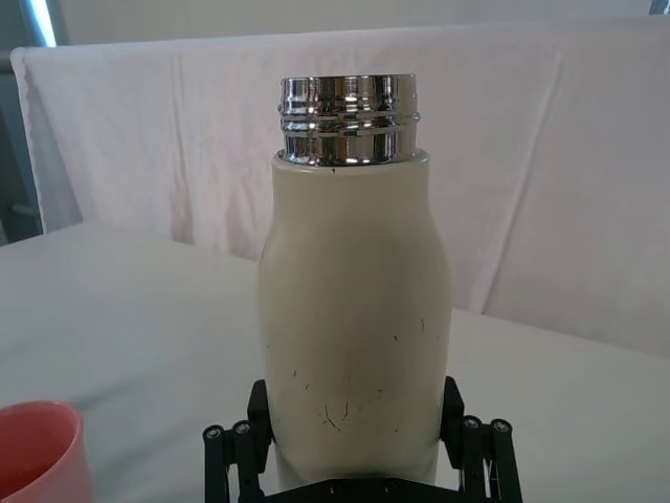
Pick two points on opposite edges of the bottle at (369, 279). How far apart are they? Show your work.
Physical size ≈ 6.1 cm
Opposite edges: (258, 284), (448, 276)
Apparent size = √((448 - 258)² + (284 - 276)²) = 190 px
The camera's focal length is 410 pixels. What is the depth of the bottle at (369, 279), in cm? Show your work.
Distance from the camera = focal length · physical size / apparent size = 410 · 6.1 / 190 = 13.2 cm
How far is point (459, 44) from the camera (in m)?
0.443
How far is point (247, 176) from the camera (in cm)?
64.2
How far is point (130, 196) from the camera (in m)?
0.788
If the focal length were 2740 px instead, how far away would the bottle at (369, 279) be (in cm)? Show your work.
Distance from the camera = focal length · physical size / apparent size = 2740 · 6.1 / 190 = 88.0 cm
